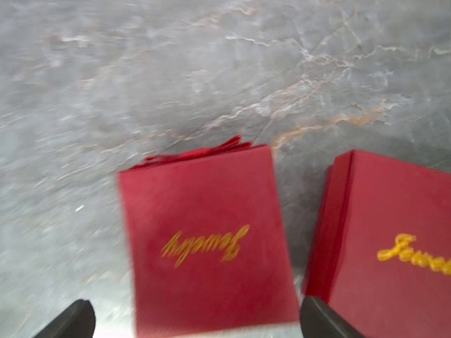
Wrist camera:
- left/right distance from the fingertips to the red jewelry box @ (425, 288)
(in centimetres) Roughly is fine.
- 11 centimetres right.
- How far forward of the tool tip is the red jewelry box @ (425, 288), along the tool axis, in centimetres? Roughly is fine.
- Approximately 1 centimetre.
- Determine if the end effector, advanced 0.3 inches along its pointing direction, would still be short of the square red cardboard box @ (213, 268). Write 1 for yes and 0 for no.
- 1
